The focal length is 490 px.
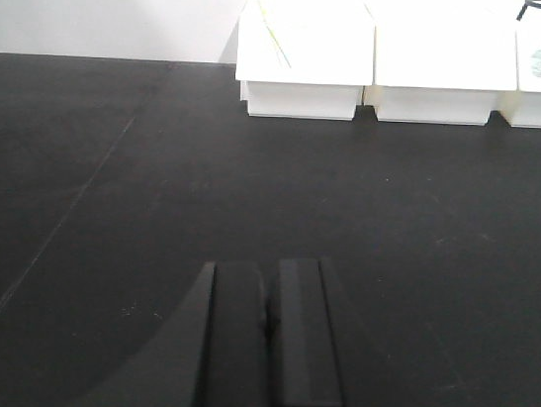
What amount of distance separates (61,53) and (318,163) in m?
0.520

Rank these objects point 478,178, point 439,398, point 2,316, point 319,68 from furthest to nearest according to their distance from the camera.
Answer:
point 319,68, point 478,178, point 2,316, point 439,398

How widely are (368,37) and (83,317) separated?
420 mm

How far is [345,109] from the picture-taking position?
582 mm

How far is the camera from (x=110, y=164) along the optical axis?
0.486 metres

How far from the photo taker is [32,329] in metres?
0.312

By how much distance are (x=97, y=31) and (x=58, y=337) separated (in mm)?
593

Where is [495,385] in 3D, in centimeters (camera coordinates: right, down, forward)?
(12.9, 10.4, 29.0)

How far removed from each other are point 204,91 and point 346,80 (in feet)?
0.696

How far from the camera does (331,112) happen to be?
587mm

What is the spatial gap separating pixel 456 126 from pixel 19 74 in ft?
1.968

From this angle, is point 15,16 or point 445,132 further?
point 15,16

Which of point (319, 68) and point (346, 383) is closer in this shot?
point (346, 383)

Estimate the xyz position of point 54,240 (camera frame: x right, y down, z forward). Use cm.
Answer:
(-16.8, 2.8, 38.6)

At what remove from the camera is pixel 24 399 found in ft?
0.891

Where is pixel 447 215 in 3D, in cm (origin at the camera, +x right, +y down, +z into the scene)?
(15.4, 1.0, 43.1)

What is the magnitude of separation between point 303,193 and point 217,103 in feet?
0.774

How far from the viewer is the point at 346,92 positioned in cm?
56.6

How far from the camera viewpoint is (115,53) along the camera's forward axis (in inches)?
30.70

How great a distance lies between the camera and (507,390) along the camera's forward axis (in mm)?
288

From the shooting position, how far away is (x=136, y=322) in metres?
0.318

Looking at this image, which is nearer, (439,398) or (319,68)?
(439,398)

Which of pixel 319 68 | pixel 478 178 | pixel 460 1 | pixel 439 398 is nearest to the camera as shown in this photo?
pixel 439 398
